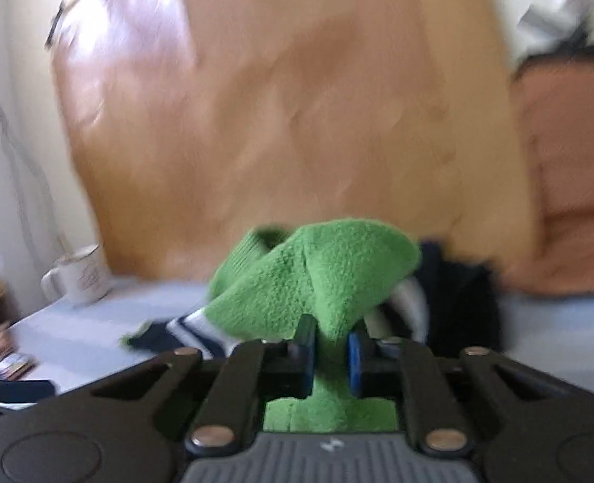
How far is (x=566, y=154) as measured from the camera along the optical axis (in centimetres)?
29.4

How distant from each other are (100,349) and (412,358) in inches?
16.77

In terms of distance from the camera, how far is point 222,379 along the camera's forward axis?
77mm

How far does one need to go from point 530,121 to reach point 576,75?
0.226 ft

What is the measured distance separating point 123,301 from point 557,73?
628 millimetres

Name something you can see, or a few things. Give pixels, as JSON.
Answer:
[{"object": "green sweater", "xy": [316, 281]}]

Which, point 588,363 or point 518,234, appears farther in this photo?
point 518,234

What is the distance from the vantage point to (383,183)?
1.234 ft

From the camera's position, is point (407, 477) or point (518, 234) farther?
point (518, 234)

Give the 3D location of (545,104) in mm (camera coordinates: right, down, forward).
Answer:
(224, -127, 291)

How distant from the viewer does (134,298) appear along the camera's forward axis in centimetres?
55.7

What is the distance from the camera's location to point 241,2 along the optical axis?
40.5cm

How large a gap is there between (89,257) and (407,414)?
2.077 ft

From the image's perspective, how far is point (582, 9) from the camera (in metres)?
0.255

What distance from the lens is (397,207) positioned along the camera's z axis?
1.231 ft

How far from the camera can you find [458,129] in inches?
12.95

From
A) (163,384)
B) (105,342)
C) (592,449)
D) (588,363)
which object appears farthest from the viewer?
(105,342)

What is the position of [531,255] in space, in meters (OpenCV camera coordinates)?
(0.223, 0.013, 0.327)
